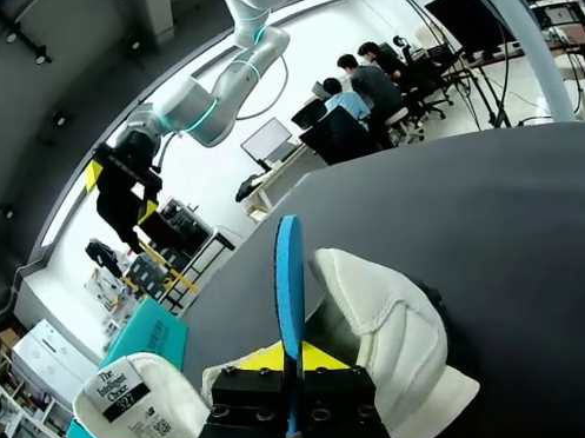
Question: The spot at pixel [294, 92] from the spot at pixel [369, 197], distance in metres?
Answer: Roughly 3.41 meters

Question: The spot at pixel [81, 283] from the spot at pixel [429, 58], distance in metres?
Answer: Roughly 6.26 meters

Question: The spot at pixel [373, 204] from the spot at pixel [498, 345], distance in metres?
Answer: Roughly 0.30 meters

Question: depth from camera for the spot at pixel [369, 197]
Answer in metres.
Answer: Roughly 0.42 meters

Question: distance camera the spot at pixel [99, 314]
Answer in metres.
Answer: Roughly 2.60 meters

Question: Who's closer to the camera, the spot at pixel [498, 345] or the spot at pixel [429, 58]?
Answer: The spot at pixel [498, 345]

